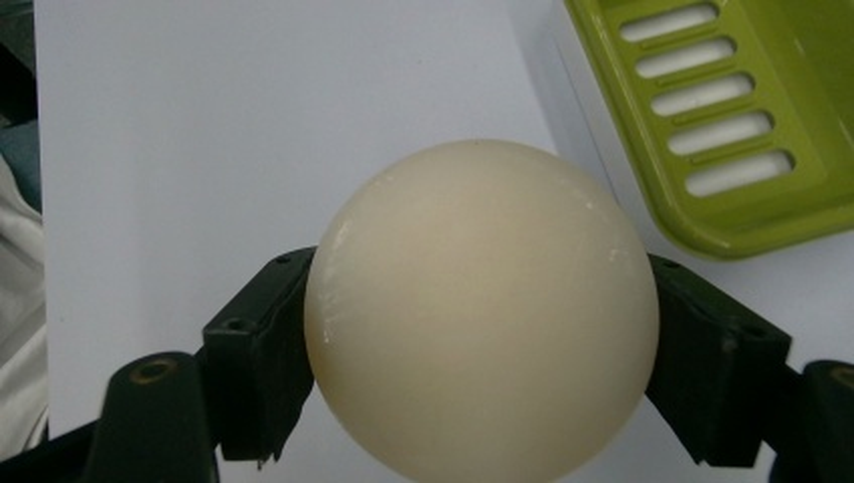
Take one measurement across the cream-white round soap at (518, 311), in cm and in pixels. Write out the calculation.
True span ≈ 6.1 cm
Opposite edges: (307, 311), (655, 311)
Apparent span = 655 - 307 = 348 px
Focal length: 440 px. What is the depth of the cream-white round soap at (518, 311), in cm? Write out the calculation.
Distance = focal length * true span / apparent span = 440 * 6.1 / 348 = 7.7 cm
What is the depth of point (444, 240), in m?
0.074
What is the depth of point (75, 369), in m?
0.173
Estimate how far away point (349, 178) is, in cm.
18.3
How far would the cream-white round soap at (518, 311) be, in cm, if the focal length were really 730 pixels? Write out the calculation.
Distance = focal length * true span / apparent span = 730 * 6.1 / 348 = 12.8 cm
